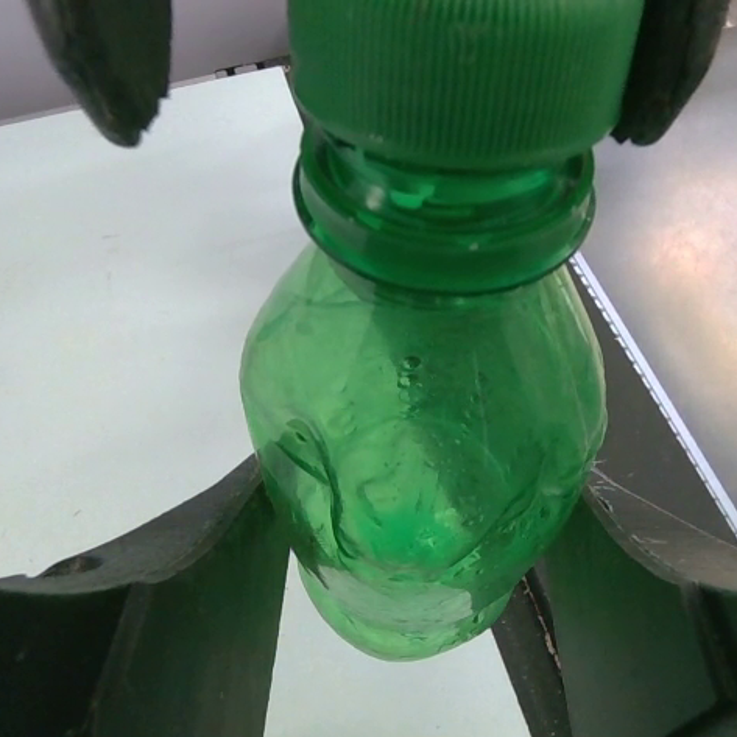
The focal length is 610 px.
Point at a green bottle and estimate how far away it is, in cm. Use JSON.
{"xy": [424, 393], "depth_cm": 8.1}
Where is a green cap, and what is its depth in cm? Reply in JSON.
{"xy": [451, 84], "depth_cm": 5.2}
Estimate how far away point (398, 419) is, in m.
0.08
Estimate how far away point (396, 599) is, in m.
0.10
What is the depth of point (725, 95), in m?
0.54
